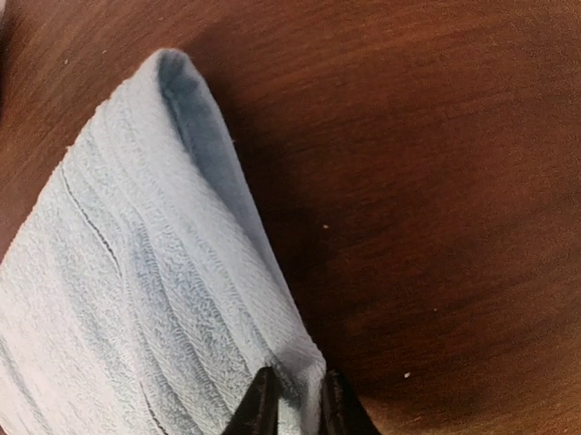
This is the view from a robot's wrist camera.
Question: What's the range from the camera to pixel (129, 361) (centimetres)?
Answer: 10.1 centimetres

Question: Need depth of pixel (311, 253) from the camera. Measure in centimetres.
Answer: 8.2 centimetres

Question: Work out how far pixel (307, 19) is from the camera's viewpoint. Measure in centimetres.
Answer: 7.5 centimetres

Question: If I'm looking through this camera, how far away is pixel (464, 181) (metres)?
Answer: 0.069 metres

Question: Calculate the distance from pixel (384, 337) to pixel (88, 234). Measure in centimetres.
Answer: 11.0 centimetres

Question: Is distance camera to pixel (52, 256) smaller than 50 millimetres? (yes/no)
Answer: no

